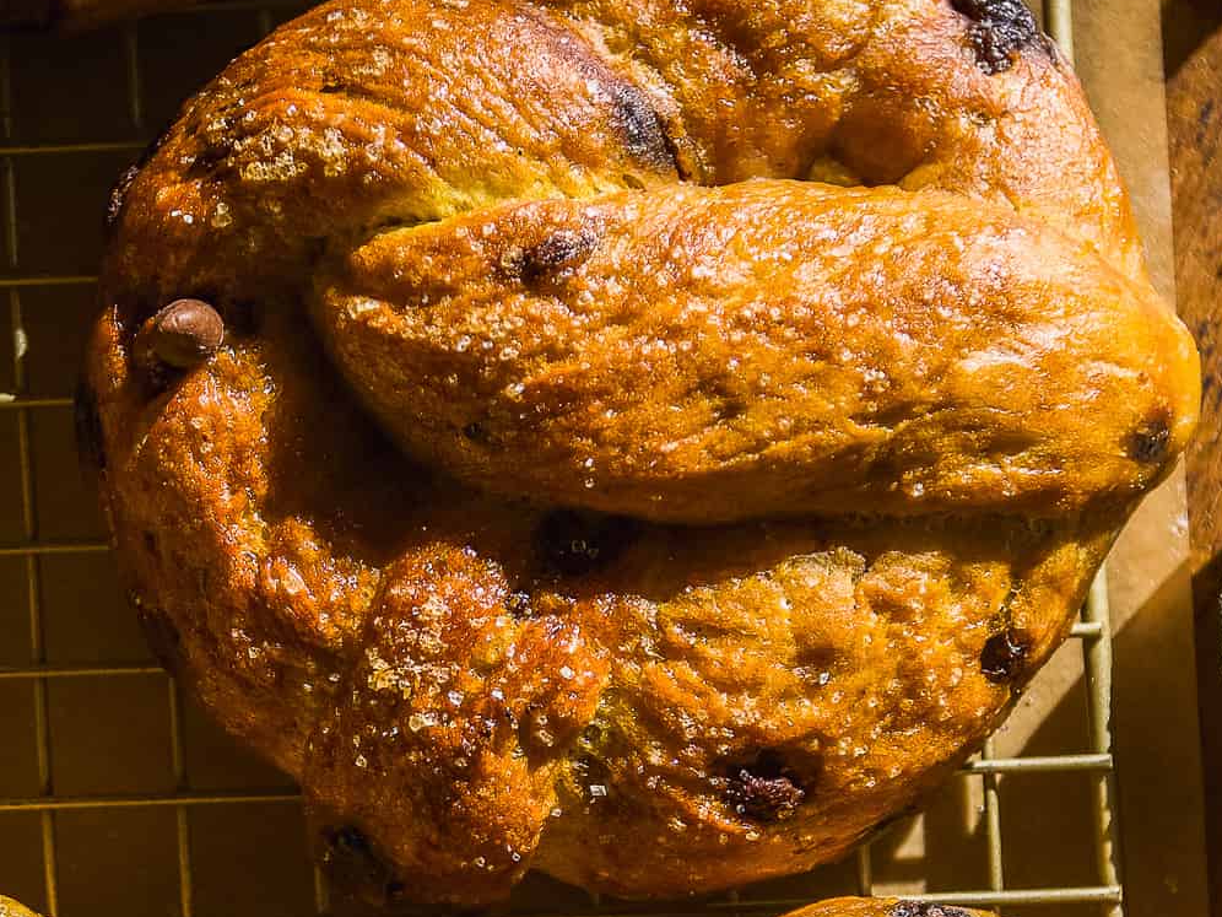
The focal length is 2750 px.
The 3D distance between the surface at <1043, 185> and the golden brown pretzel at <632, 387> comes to 56 mm.
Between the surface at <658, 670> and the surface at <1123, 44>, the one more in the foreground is the surface at <658, 670>.
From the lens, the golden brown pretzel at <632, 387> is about 302 mm away.
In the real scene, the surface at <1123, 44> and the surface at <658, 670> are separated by 116 mm, point to point.
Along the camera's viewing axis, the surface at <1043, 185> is 320 mm out.
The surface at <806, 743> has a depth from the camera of 310 mm.
